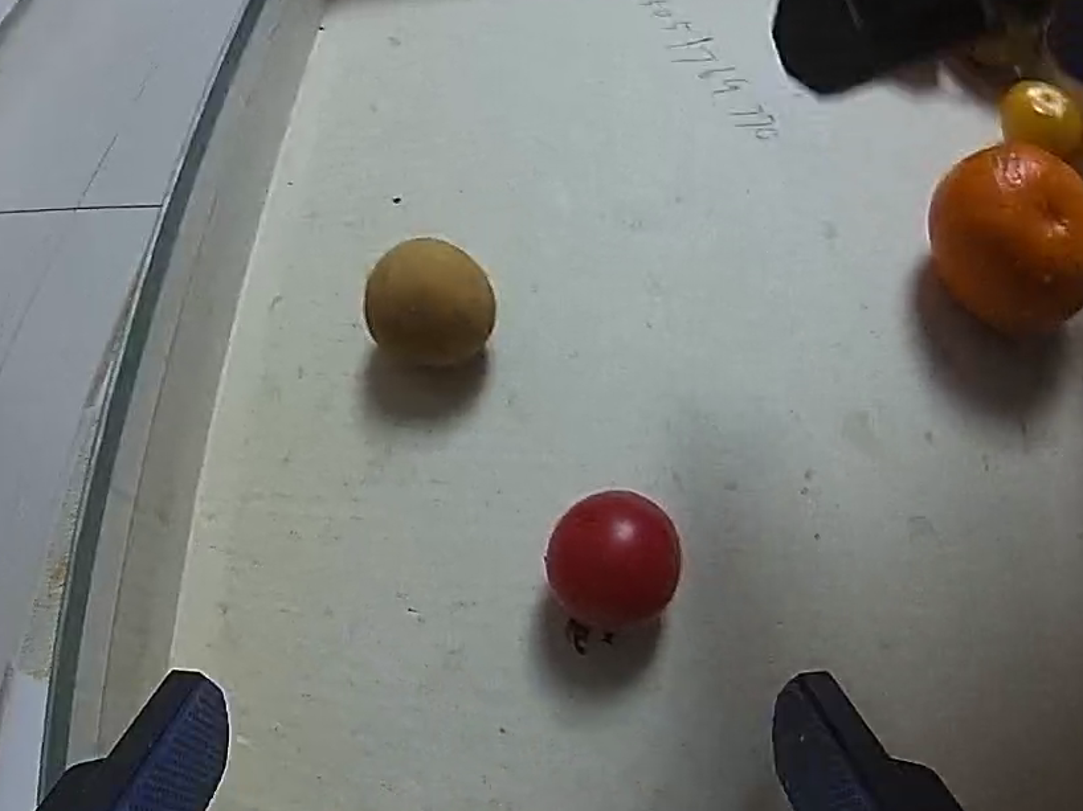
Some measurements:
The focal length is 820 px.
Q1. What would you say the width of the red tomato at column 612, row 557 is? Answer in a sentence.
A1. The width across the red tomato at column 612, row 557 works out to 2.2 cm.

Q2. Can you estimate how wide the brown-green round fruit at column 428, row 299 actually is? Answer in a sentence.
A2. A gripper closing on the brown-green round fruit at column 428, row 299 needs an opening of about 2.5 cm.

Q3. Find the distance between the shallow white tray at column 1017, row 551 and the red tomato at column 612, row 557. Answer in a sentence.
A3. distance from the shallow white tray at column 1017, row 551 to the red tomato at column 612, row 557 is roughly 8.4 cm

